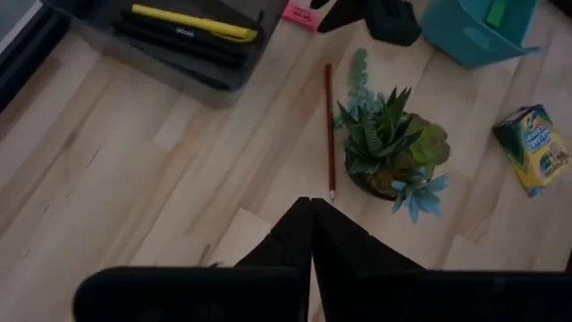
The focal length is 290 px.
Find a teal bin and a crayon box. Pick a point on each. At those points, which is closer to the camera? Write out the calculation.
Teal bin: at (466, 26), depth ~ 35.3 cm
Crayon box: at (535, 147), depth ~ 40.5 cm
Comparison: 35.3 < 40.5
Closer: teal bin
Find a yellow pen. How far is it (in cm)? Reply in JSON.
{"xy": [193, 21], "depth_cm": 32.2}
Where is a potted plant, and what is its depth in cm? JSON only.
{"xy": [390, 147], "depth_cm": 26.4}
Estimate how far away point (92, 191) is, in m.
0.292
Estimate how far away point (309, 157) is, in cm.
35.1
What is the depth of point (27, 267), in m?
0.271
